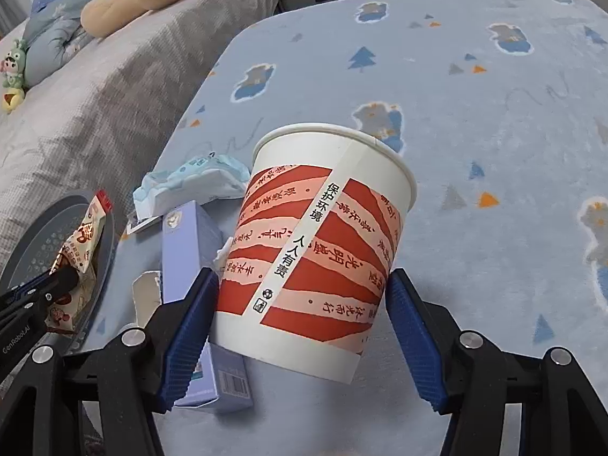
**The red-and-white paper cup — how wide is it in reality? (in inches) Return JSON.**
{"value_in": 2.2}

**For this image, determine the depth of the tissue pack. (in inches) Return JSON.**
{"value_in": 10.1}

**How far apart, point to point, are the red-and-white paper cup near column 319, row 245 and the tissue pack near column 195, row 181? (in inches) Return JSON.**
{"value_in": 7.3}

